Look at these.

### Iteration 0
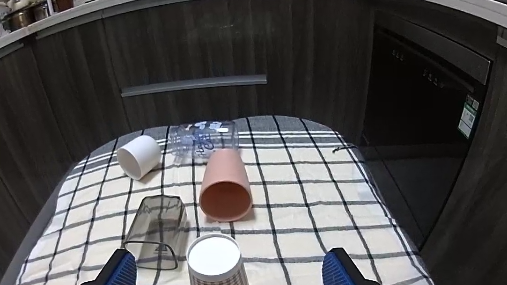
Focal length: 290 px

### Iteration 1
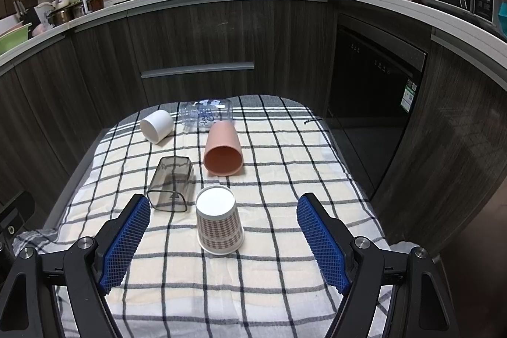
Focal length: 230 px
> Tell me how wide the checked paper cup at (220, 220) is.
57 millimetres
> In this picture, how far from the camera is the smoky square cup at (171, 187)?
427 millimetres
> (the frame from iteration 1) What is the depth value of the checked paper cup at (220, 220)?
268 millimetres
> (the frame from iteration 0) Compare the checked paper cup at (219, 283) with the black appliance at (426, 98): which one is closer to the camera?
the checked paper cup
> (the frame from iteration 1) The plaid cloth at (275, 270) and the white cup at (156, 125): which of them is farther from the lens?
the white cup
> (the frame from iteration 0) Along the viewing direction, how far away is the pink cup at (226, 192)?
434 millimetres
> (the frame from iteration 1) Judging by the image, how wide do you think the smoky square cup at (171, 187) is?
83 millimetres
